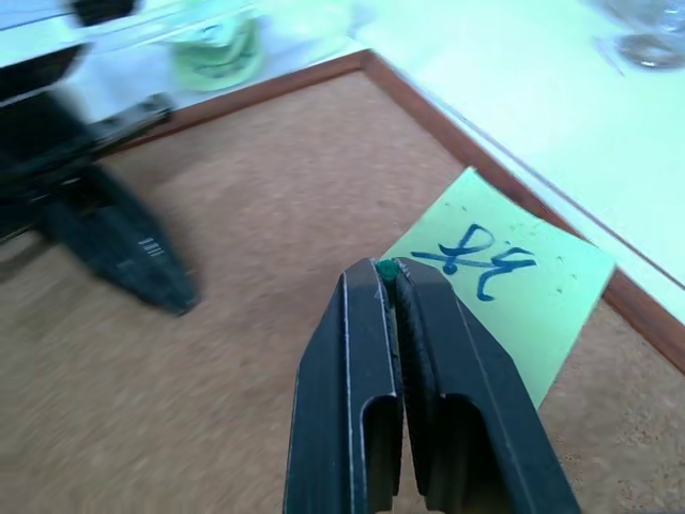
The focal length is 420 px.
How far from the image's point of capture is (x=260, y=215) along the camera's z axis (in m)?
0.223

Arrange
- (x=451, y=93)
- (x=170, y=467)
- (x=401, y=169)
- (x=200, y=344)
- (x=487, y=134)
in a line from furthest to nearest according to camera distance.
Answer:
(x=451, y=93), (x=487, y=134), (x=401, y=169), (x=200, y=344), (x=170, y=467)

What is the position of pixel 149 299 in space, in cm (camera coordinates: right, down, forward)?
(-8.0, 1.8, 17.8)

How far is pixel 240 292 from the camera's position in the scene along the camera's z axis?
19.4 centimetres

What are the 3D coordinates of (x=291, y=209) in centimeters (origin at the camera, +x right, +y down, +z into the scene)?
(-2.4, -2.5, 22.6)

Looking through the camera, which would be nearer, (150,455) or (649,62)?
(150,455)

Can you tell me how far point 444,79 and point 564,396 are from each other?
231mm

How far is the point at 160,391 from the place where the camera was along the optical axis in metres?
0.168

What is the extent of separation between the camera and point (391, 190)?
0.758 ft

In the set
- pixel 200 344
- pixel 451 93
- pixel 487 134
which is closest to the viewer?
pixel 200 344

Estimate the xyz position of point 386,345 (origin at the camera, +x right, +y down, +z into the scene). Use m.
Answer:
(0.008, 0.014, 0.065)

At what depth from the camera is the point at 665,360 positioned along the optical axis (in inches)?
6.75

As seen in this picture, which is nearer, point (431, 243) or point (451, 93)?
point (431, 243)

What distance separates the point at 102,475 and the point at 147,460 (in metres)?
0.016

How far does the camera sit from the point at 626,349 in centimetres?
17.3

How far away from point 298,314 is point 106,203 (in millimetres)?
93

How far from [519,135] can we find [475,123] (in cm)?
2.8

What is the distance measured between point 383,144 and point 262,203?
8.3 cm

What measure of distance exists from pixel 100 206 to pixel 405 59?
0.247 metres

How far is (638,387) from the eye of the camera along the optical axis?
16.5cm

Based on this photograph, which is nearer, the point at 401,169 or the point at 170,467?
the point at 170,467

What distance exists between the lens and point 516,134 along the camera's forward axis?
0.266 metres

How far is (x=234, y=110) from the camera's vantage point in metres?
0.279
